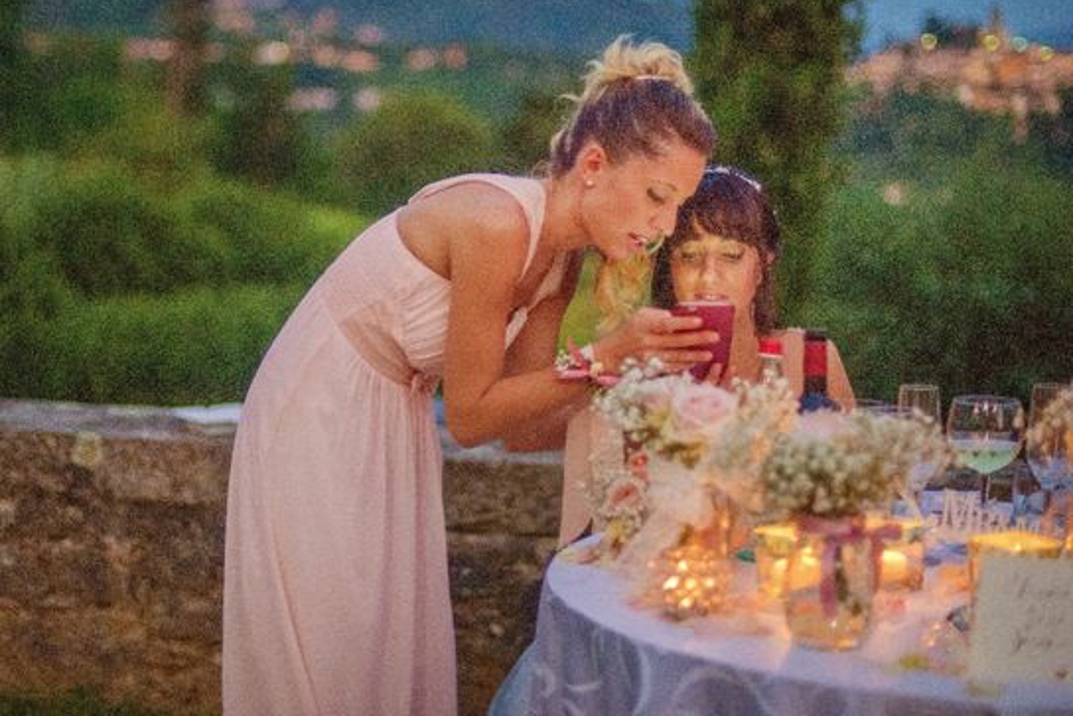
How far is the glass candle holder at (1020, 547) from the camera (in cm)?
259.4
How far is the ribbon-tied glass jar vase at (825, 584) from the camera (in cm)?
231.2
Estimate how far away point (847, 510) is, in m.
2.29
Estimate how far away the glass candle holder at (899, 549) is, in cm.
264.5
